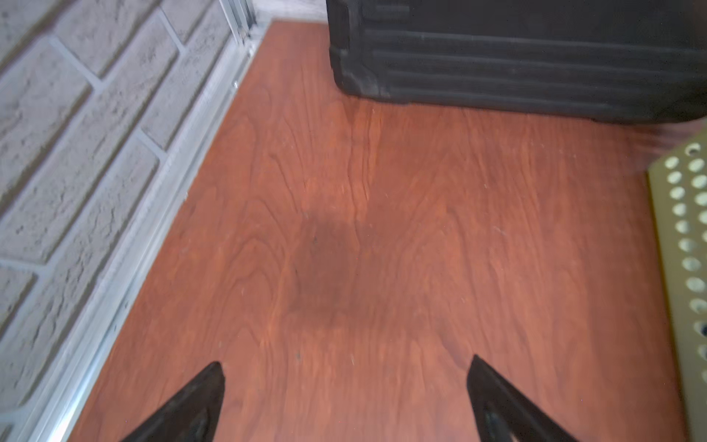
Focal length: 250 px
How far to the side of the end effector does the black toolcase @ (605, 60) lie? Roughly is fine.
I'd say 0.22 m to the right.
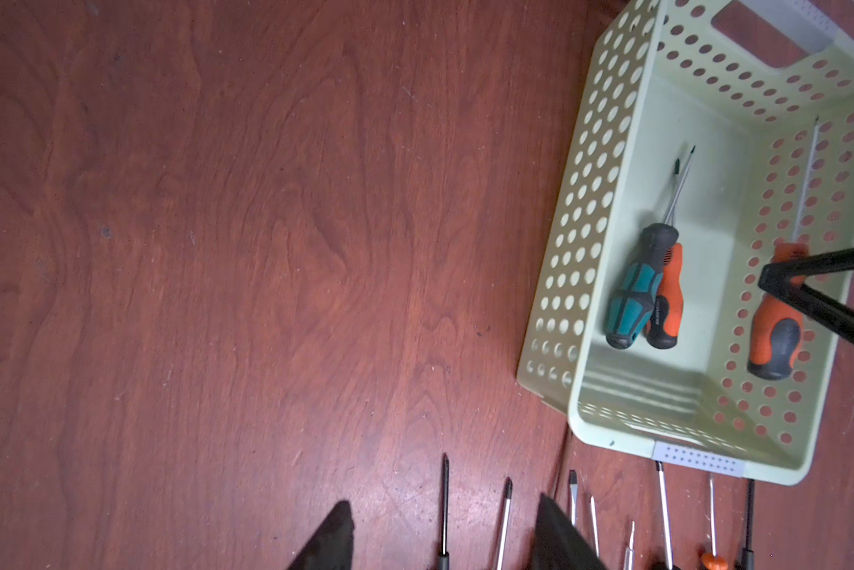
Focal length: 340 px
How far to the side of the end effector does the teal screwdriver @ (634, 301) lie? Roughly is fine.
I'd say 0.14 m to the right.
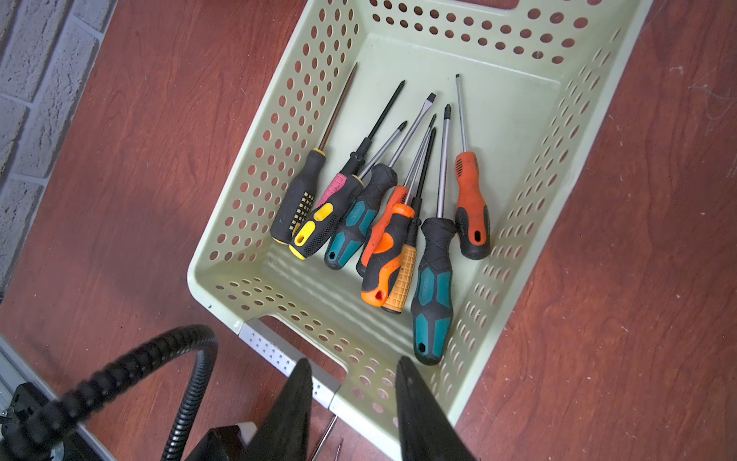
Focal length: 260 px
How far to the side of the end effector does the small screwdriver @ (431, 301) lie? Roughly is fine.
I'd say 0.06 m to the right.
